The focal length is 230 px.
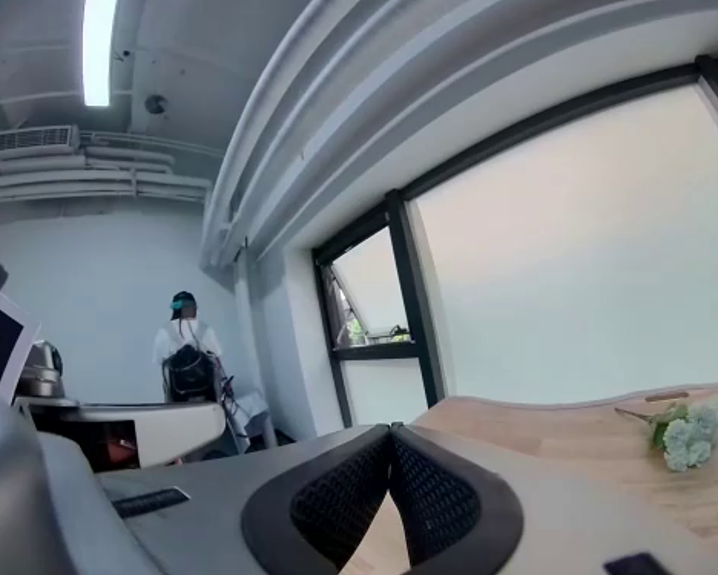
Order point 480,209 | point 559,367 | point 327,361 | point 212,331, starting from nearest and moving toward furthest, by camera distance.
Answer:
point 559,367, point 480,209, point 212,331, point 327,361

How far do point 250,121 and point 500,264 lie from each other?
4.078ft

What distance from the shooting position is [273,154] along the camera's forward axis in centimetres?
109.2

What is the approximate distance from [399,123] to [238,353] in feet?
7.568

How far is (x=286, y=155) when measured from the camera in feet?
3.628

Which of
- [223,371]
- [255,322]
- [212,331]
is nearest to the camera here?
[223,371]

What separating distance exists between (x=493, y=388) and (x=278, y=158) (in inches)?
61.67

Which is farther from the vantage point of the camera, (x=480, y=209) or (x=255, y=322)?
(x=255, y=322)

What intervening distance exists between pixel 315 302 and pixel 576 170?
179.9 centimetres

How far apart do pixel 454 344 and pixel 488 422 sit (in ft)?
2.053

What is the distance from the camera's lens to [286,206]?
1.662 metres

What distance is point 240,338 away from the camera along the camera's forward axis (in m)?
2.222

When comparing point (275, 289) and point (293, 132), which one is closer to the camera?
point (293, 132)

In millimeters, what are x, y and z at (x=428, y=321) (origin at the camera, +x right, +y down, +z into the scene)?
(358, 173, 1145)

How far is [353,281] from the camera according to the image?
187.0 centimetres

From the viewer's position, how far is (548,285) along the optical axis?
74.5cm

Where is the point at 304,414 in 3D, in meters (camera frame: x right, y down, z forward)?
(-0.450, 0.988, 1.664)

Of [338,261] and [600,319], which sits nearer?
[600,319]

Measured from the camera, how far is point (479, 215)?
980 mm

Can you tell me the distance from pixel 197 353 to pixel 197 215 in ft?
5.842

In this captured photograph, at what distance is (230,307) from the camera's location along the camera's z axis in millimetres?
2273

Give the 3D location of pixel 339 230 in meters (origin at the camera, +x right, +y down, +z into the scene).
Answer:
(-0.144, -0.416, 1.694)

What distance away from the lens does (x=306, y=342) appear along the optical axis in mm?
1707
